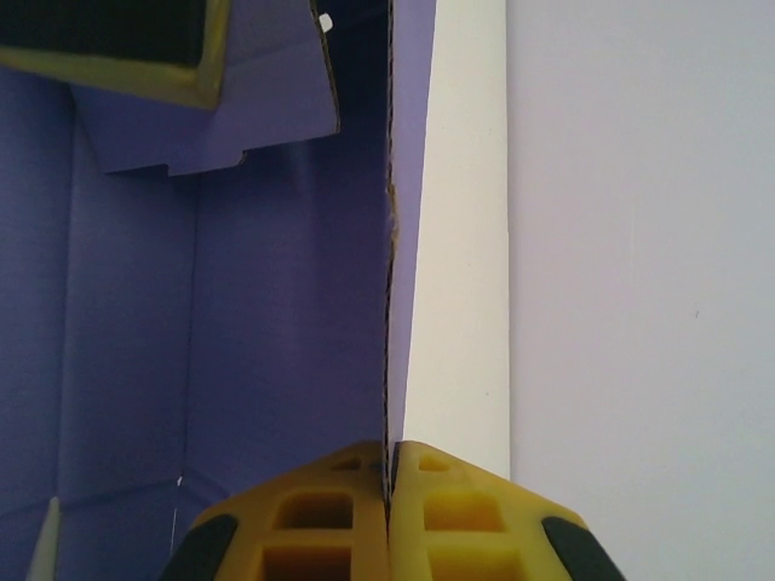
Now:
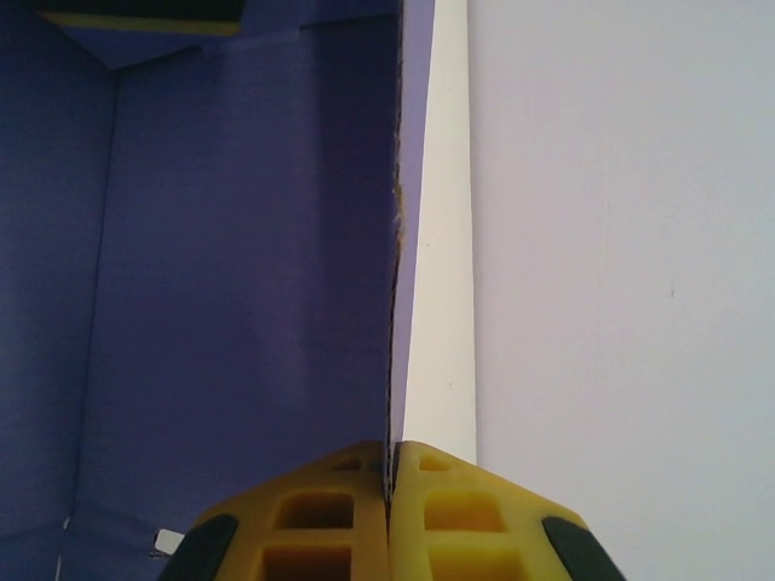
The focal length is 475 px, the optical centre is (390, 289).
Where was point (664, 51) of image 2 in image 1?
[686, 98]
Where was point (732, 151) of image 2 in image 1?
[751, 187]
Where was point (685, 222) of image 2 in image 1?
[710, 250]
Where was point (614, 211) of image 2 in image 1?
[643, 239]
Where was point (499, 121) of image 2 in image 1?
[536, 158]
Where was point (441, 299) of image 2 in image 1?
[481, 316]
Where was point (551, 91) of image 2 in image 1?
[584, 132]
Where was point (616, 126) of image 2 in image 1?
[644, 163]
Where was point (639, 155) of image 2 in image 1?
[666, 189]
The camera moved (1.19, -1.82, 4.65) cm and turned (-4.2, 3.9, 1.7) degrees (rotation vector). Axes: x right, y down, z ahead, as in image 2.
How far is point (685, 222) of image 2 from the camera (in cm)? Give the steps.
In image 1: (710, 250)
Lens distortion: small
Without the rotation = (710, 250) rotated by (4.2, -3.9, -1.7) degrees = (666, 208)
Disparity in x = 666 − 685 = -19 px
Pixels from centre = 666 − 390 = 276 px
Depth = (focal length × move right − pixels from centre × move ahead) ÷ disparity = (475 × 1.19 − 276 × 4.65) ÷ (-19) = (565.25 − 1283.4) ÷ (-19) = -718.15 ÷ (-19) = 37.8 cm
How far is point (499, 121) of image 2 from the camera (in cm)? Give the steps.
In image 1: (536, 158)
Lens distortion: small
Without the rotation = (536, 158) rotated by (4.2, -3.9, -1.7) degrees = (500, 119)
Disparity in y = 119 − 121 = -2 px, too small to triangulate
Estimated depth ≈ 42.7 cm
